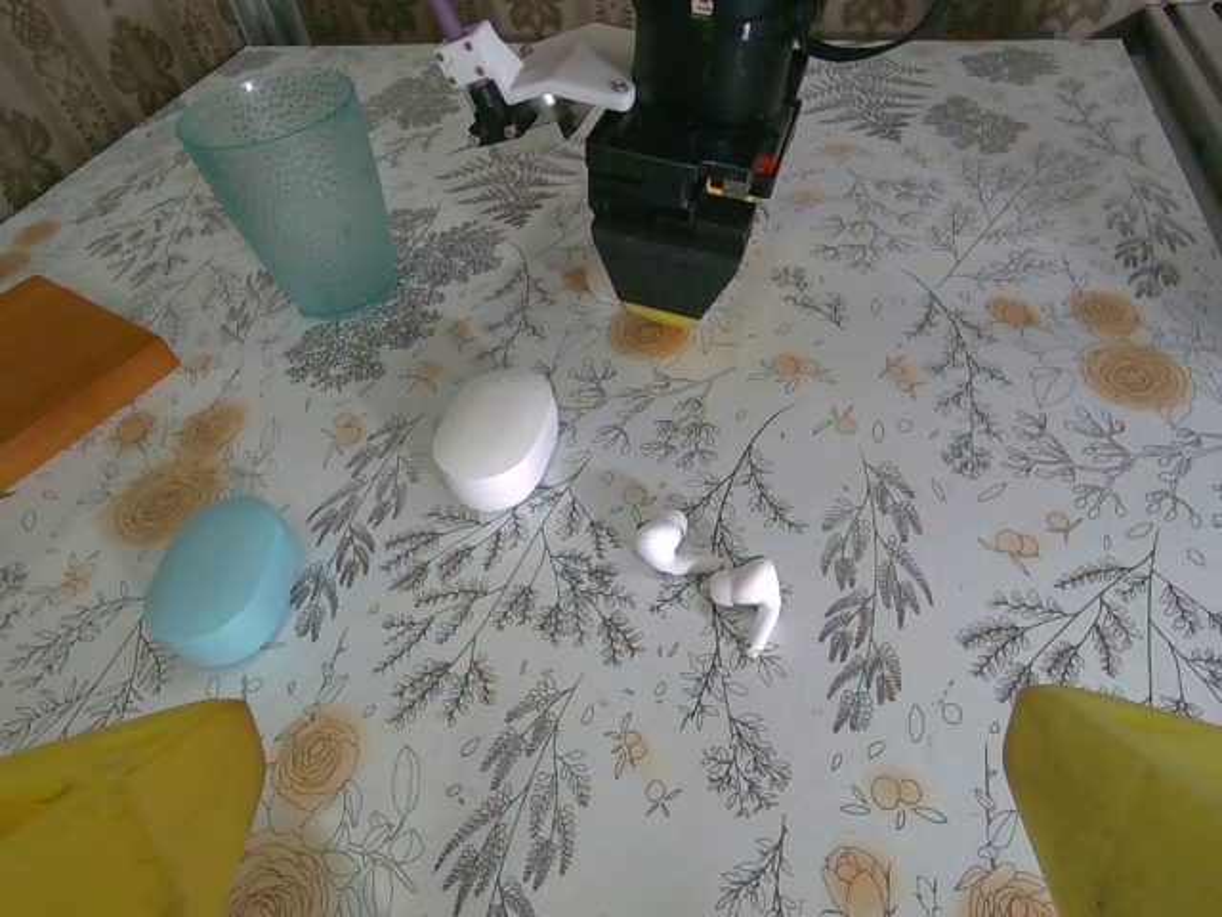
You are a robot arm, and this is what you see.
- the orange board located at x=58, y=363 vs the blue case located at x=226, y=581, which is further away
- The orange board.
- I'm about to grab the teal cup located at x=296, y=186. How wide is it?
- 69 mm.
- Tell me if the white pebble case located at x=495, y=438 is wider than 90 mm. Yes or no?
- No.
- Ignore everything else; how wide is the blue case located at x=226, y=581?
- 47 mm.
